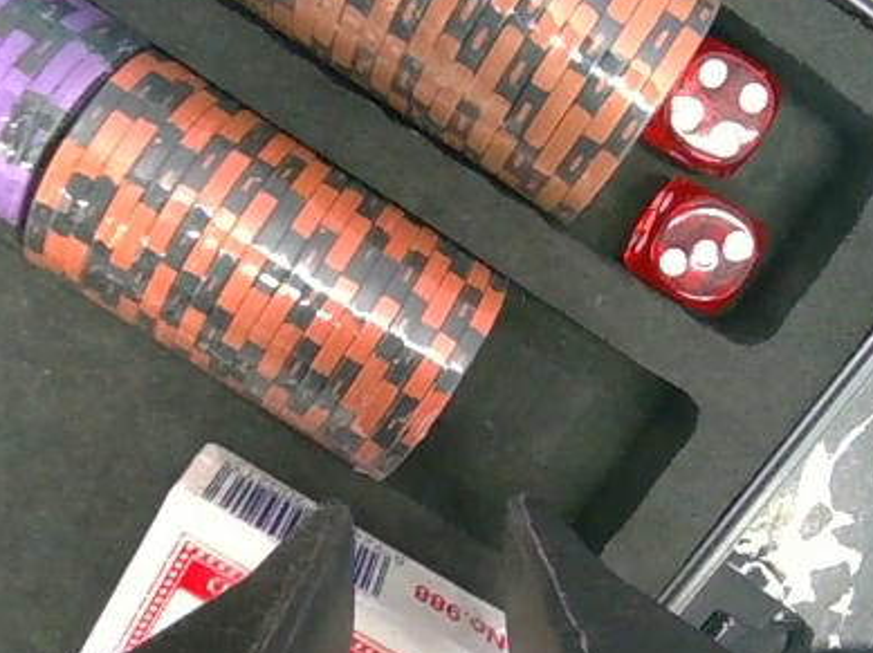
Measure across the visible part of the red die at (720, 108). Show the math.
Actual size ~ 1.9 cm
Opposite edges: (683, 164), (754, 60)
Size in the image = sqrt((754 - 683)**2 + (164 - 60)**2) = 126 px
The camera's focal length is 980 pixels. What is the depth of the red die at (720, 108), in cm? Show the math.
Depth = focal length * actual size / size in the image = 980 * 1.9 / 126 = 14.8 cm
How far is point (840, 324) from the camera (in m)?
0.157
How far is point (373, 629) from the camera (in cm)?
15.9
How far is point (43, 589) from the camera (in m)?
0.176
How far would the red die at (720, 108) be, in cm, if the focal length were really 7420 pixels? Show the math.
Depth = focal length * actual size / size in the image = 7420 * 1.9 / 126 = 111.9 cm
